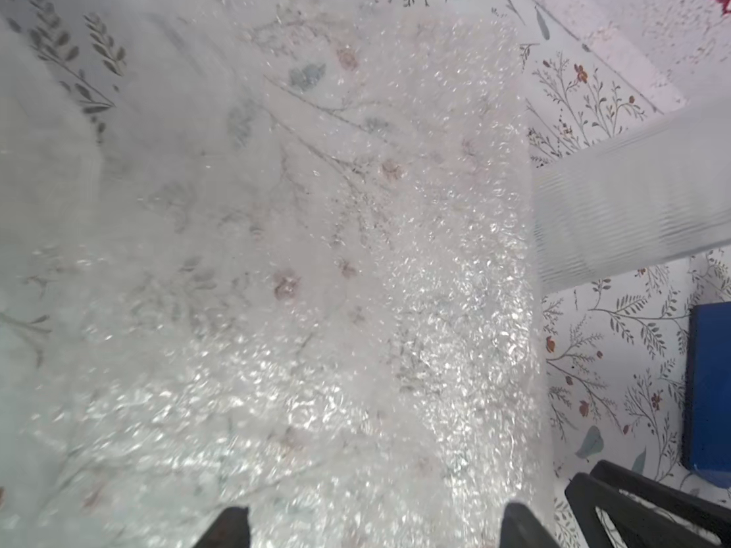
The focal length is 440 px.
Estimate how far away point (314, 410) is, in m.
0.239
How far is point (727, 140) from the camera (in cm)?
20.8
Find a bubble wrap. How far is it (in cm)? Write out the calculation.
Position in the image: (295, 367)
Edge pixels: (57, 300), (547, 433)
Span in the image = √((547 − 57)² + (433 − 300)²) = 508 px
Actual span ≈ 29.5 cm
Depth = focal length × actual span ÷ span in the image = 440 × 29.5 ÷ 508 = 25.6 cm
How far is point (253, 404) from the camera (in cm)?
22.5
